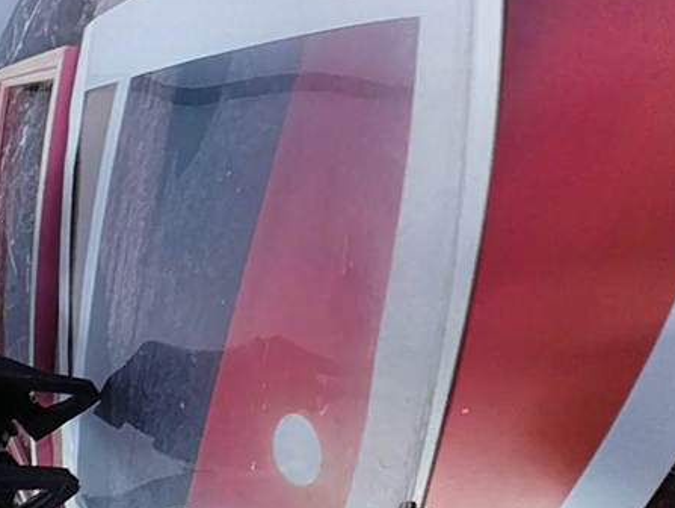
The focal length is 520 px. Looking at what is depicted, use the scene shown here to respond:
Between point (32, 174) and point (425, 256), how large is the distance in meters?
0.42

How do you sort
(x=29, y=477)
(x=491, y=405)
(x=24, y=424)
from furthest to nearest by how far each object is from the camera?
(x=24, y=424), (x=29, y=477), (x=491, y=405)

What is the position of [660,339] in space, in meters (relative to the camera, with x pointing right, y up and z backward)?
(0.069, -0.017, -0.094)

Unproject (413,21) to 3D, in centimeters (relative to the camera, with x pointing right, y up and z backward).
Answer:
(2.2, 6.4, -13.4)

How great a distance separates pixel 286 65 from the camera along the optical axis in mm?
169

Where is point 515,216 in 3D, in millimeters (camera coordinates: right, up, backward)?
(42, 9, -116)

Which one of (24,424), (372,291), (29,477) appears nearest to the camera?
(372,291)

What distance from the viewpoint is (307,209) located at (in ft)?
0.53

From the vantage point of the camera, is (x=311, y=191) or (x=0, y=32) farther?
(x=0, y=32)

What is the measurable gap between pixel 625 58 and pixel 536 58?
0.072 ft

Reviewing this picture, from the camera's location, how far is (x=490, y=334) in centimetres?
12.0

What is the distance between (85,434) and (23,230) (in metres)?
0.24

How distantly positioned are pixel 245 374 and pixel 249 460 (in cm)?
3.3

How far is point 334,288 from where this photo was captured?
15.3cm

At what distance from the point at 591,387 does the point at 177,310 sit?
0.17m

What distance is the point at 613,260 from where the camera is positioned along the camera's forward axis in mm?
101

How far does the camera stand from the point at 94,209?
0.28 metres

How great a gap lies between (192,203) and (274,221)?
5.4 cm

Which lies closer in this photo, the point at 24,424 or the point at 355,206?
the point at 355,206

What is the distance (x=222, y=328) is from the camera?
192 millimetres

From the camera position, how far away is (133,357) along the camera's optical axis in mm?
248

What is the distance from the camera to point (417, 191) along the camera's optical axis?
134 mm
